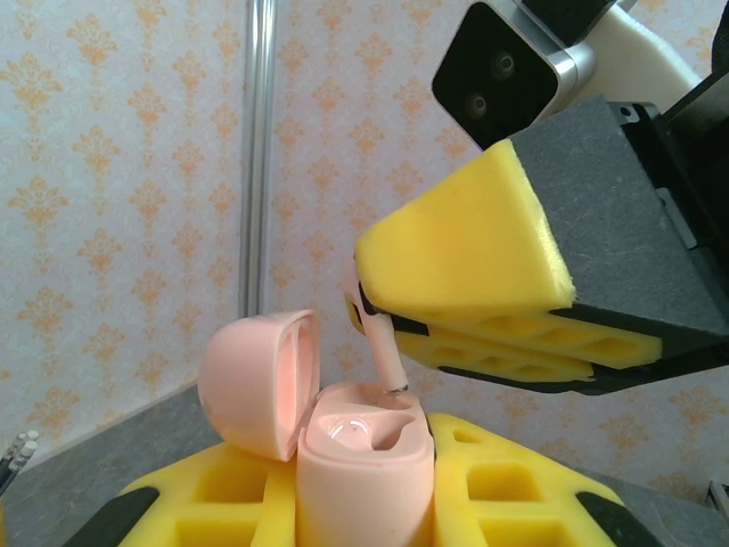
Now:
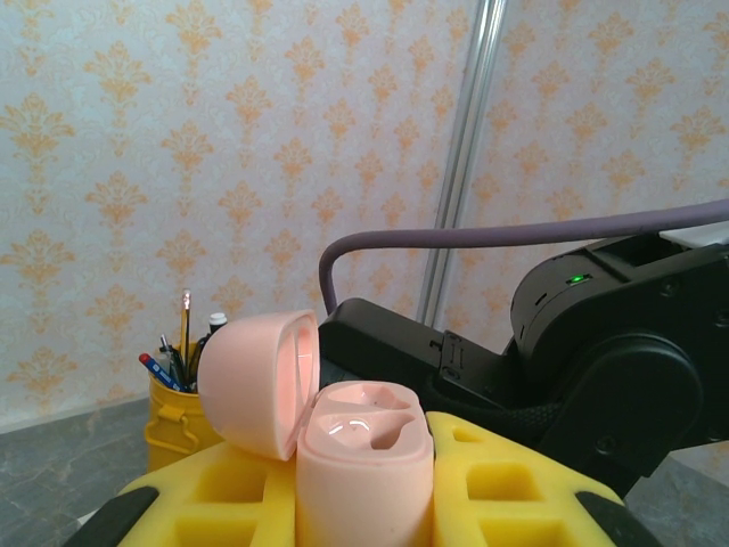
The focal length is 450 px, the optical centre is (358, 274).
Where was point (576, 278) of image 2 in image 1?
moved
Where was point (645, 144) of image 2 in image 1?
[418, 154]
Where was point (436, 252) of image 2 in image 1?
[246, 277]
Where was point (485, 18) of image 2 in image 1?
[256, 33]
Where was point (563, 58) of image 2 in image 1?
[336, 74]
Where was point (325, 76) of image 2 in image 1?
[66, 101]
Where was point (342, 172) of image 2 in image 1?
[113, 210]
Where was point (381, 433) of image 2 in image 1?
moved
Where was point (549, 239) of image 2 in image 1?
moved
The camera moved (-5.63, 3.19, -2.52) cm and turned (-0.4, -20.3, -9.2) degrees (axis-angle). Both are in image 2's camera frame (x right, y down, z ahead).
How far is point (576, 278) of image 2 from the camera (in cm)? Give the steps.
Match in image 1: it moved, so can't triangulate
Depth ≈ 15.9 cm
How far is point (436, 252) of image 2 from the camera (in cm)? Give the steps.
Match in image 1: (246, 277)
Lens distortion: small
With the camera's turn undone = (246, 277) rotated by (0.4, 20.3, 9.2) degrees = (408, 269)
Disparity in x = 408 - 436 = -28 px
Pixels from centre = 408 - 358 = 50 px
Depth = (focal length × move right - pixels from centre × move ahead) / disparity = (450 × (-5.63) - 50 × (-2.52)) / (-28) = (-2533.5 - (-126)) / (-28) = -2407.5 / (-28) = 86.0 cm
